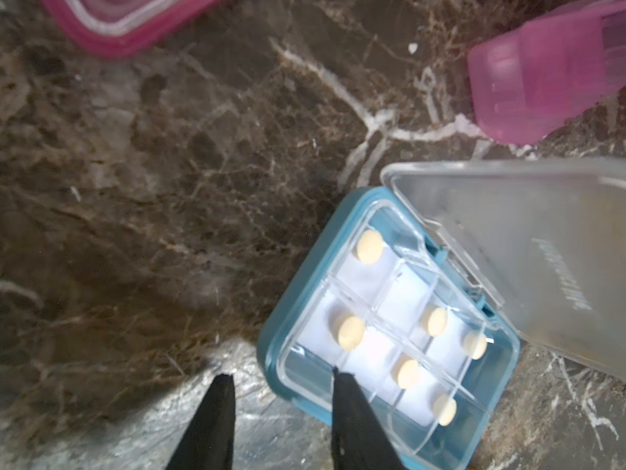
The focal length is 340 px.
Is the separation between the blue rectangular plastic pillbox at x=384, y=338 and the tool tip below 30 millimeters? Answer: No
